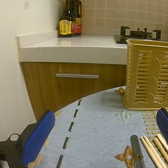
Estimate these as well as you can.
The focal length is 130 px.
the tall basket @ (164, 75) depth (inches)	8.3
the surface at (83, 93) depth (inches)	17.3
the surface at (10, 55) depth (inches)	14.7
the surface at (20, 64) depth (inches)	17.0
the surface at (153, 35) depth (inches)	22.8
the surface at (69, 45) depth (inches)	15.1
